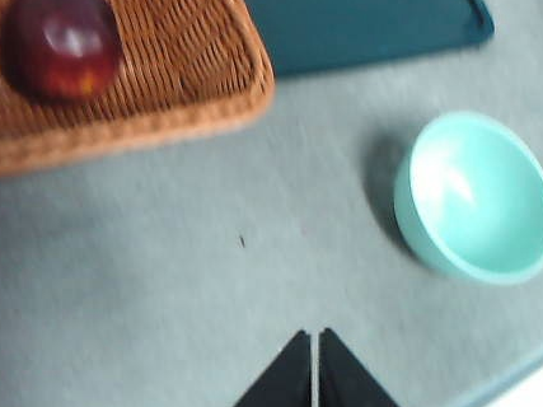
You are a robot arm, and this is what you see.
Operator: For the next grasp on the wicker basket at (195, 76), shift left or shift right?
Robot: left
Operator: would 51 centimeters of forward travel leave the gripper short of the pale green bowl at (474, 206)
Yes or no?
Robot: no
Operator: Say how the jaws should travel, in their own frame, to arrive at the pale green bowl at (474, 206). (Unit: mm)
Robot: right: 125 millimeters, down: 88 millimeters, forward: 323 millimeters
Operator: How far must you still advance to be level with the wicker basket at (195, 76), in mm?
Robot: about 263 millimeters
